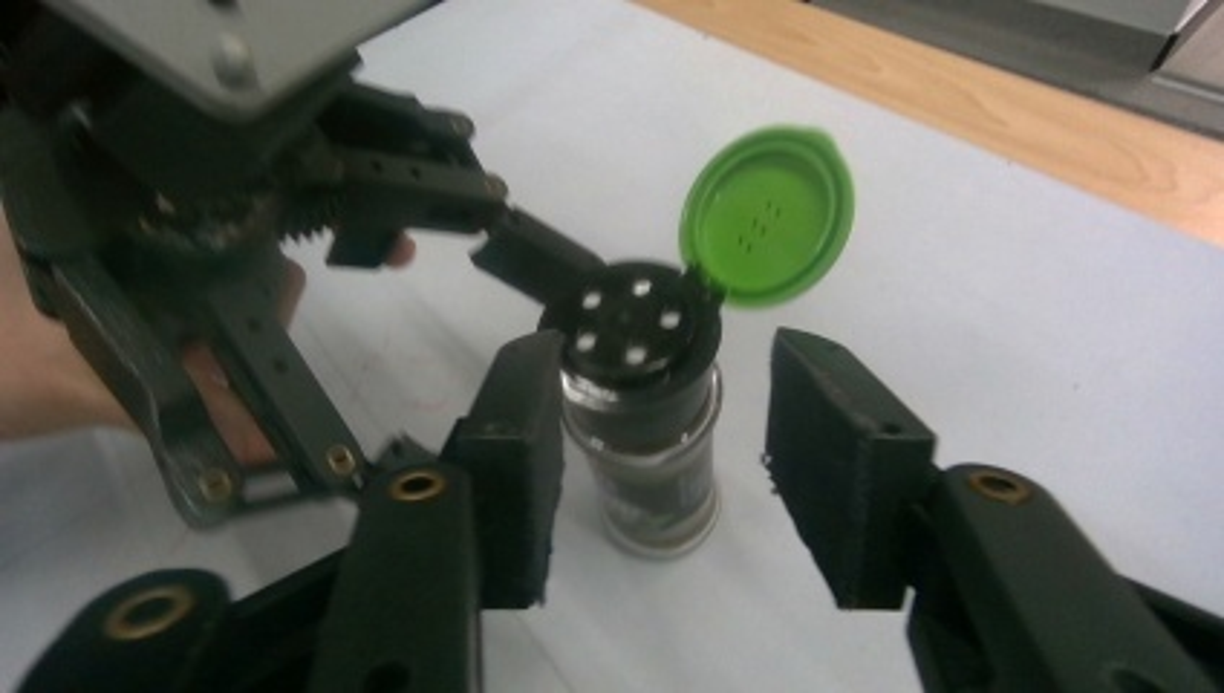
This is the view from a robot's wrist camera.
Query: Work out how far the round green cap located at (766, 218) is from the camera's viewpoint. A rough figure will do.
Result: 14 centimetres.
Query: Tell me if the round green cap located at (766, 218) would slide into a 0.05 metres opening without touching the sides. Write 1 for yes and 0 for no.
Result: 1
